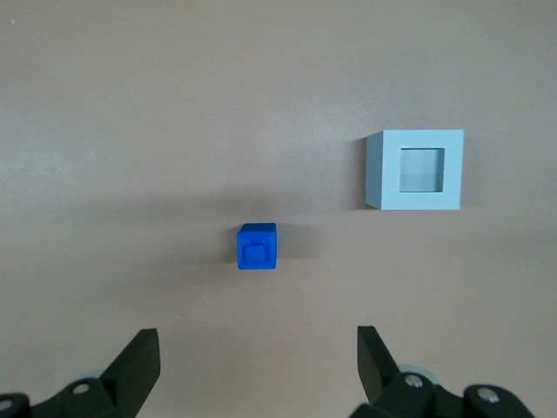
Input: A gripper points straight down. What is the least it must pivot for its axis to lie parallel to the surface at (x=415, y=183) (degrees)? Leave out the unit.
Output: 88
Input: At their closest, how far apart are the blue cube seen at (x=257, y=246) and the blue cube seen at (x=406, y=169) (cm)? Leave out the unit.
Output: 12.1
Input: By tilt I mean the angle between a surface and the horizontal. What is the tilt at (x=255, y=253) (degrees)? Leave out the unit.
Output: 9
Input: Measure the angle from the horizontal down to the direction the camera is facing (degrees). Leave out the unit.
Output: 84
